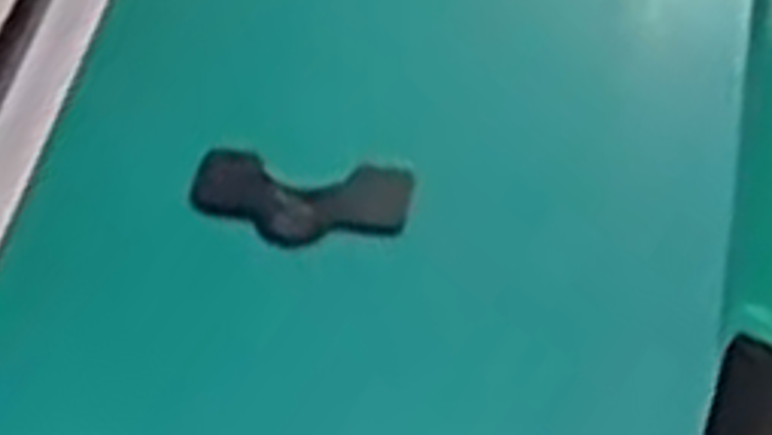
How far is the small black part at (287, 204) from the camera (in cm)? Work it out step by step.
Endpoints: (189, 191), (410, 214)
Real size ≈ 5.6 cm
Apparent size = √((410 − 189)² + (214 − 191)²) = 222 px
Focal length ≈ 2240 px
Depth = focal length × real size ÷ apparent size = 2240 × 5.6 ÷ 222 = 56.5 cm
